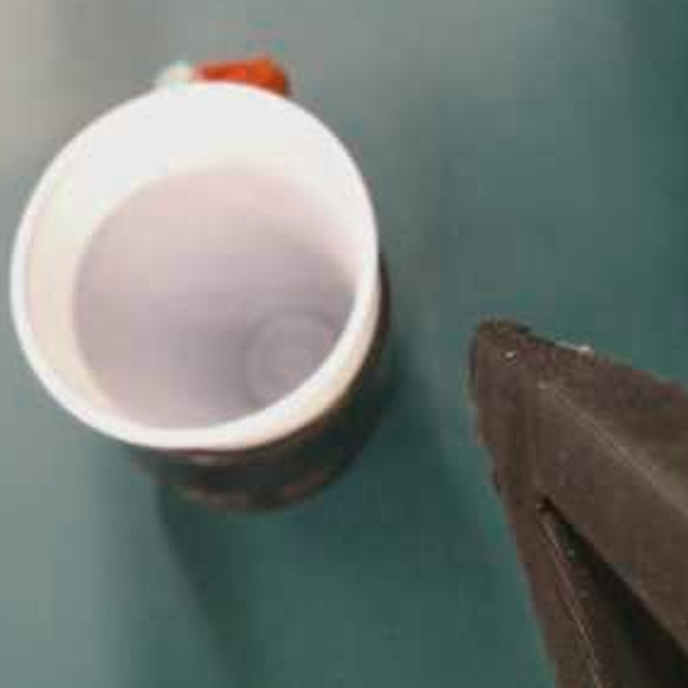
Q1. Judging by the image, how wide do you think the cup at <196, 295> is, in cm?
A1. 7.6 cm.

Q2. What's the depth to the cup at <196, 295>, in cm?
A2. 36.8 cm.

